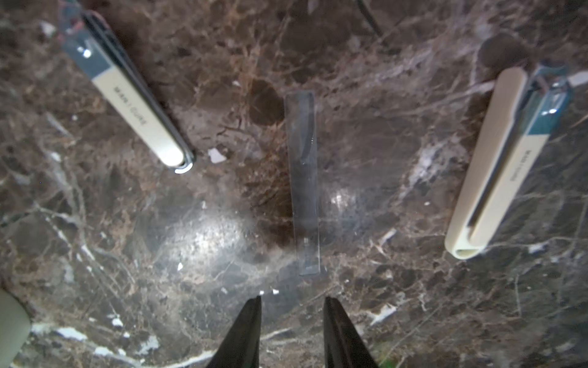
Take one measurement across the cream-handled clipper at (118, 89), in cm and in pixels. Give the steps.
Actual size ≈ 1.4 cm
Edge pixels: (107, 100), (138, 72)
Apparent size = √((138 - 107)² + (100 - 72)²) = 42 px
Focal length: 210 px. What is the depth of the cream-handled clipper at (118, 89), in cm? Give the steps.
Distance from the camera = focal length × actual size / apparent size = 210 × 1.4 / 42 = 7.0 cm
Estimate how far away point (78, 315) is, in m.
0.118
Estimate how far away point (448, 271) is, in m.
0.126
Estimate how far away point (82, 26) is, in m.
0.064
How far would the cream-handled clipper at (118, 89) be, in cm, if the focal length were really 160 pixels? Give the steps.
Distance from the camera = focal length × actual size / apparent size = 160 × 1.4 / 42 = 5.3 cm
